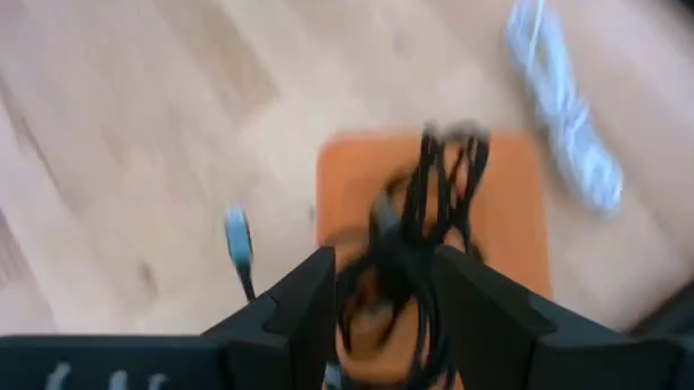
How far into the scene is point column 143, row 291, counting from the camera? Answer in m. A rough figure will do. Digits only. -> 0.26
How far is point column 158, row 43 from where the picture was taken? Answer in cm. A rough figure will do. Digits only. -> 30
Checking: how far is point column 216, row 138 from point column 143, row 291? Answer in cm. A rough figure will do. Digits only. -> 12
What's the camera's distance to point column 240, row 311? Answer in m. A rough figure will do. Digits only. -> 0.07
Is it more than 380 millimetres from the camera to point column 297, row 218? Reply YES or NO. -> NO
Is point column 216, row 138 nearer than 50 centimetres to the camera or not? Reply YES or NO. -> YES
